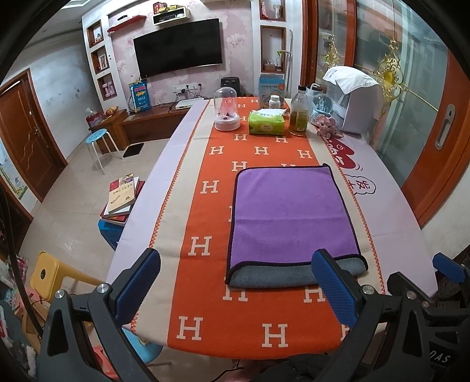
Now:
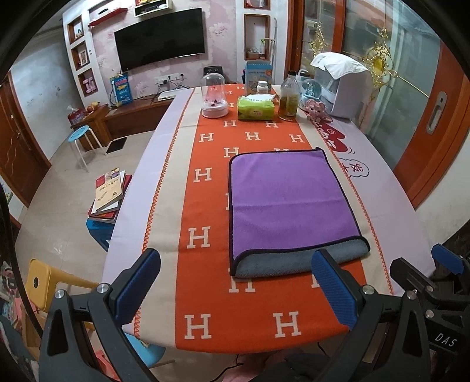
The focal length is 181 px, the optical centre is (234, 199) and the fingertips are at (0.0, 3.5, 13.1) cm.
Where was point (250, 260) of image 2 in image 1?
[245, 271]
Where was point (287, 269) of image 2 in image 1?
[280, 282]
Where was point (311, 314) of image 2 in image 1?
[300, 328]
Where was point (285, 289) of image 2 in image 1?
[277, 302]
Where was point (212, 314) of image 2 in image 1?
[204, 318]
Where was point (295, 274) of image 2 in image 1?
[288, 287]
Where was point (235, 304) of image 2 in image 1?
[227, 311]
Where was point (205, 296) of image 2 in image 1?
[200, 301]
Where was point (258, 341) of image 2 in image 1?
[245, 348]
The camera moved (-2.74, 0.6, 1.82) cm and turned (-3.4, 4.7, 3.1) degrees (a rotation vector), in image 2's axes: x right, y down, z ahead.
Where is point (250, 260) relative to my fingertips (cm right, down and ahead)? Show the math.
In image 1: (245, 271)
Lens distortion: small
Corrected for the turn = (245, 271) rotated by (3.4, -4.7, -3.1) degrees = (234, 258)
Parallax in x = 234 - 250 = -16 px
Pixels from centre = 234 - 234 = 0 px
Depth = (focal length * move right - pixels from centre * move ahead) / parallax = (181 * (-2.74) - 0 * 1.82) / (-16) = (-495.94 - 0) / (-16) = -495.94 / (-16) = 31.0 cm
Right of the camera ~ 2.9 cm
Down from the camera ~ 11.0 cm
Offset = (right, down, depth) - fingertips = (2.9, 11.0, 31.0) - (0.0, 3.5, 13.1) = (2.9, 7.5, 17.9) cm
Is that point where the fingertips would close? no
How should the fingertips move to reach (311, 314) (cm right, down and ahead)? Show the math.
In image 1: (300, 328)
Lens distortion: large, but it mostly cancels out here
Corrected for the turn = (300, 328) rotated by (3.4, -4.7, -3.1) degrees = (288, 306)
Parallax in x = 288 - 311 = -23 px
Pixels from centre = 288 - 234 = 54 px
Depth = (focal length * move right - pixels from centre * move ahead) / parallax = (181 * (-2.74) - 54 * 1.82) / (-23) = (-495.94 - 98.28) / (-23) = -594.22 / (-23) = 25.8 cm
Right of the camera ~ 14.1 cm
Down from the camera ~ 20.9 cm
Offset = (right, down, depth) - fingertips = (14.1, 20.9, 25.8) - (0.0, 3.5, 13.1) = (14.1, 17.4, 12.7) cm
Is that point where the fingertips would close? no
